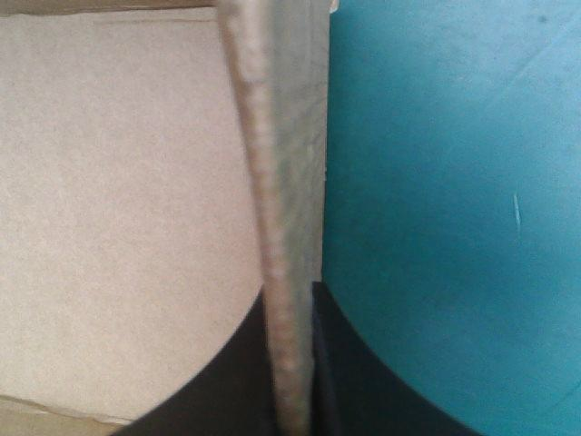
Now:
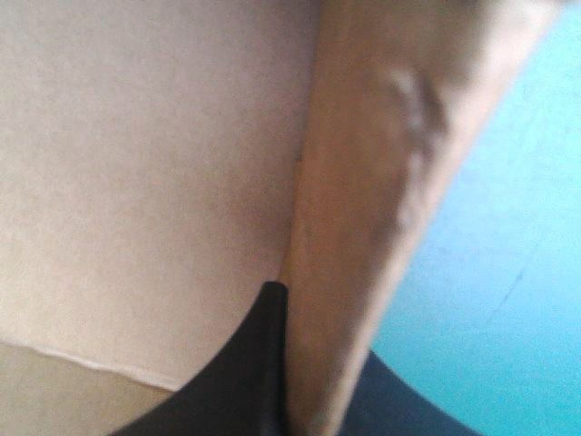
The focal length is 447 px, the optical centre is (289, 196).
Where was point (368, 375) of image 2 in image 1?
on the gripper
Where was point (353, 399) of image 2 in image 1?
on the gripper
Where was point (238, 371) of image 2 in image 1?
on the gripper
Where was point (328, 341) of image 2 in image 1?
on the gripper
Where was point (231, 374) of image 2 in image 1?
on the gripper
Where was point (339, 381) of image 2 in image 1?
on the gripper
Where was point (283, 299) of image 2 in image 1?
on the gripper
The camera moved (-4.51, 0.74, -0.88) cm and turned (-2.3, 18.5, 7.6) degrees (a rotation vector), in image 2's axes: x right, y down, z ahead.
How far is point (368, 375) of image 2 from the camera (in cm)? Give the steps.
Match in image 1: it moves with the camera, so can't triangulate
Estimated depth: about 7.7 cm
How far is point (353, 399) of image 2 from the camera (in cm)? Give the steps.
Match in image 1: it moves with the camera, so can't triangulate
Estimated depth: about 6.9 cm
